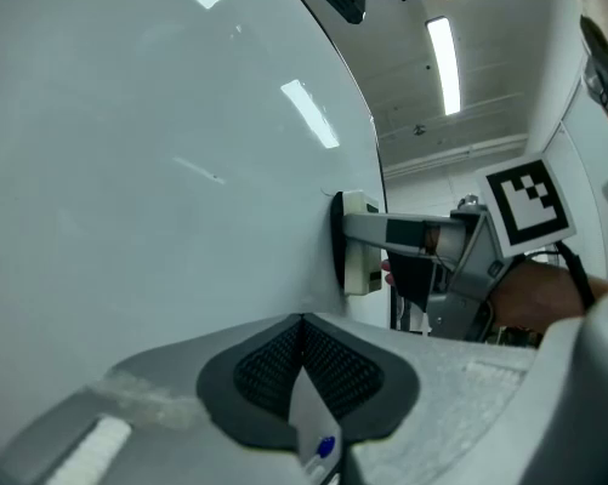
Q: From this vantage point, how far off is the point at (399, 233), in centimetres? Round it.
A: The depth is 14 centimetres.
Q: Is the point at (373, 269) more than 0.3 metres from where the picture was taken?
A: nope
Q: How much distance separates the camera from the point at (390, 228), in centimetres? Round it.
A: Looks like 15 centimetres.
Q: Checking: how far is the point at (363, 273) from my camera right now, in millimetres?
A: The depth is 185 millimetres.
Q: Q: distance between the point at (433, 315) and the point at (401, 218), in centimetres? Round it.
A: That's roughly 9 centimetres.
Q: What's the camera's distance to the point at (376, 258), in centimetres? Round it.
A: Maybe 20 centimetres.
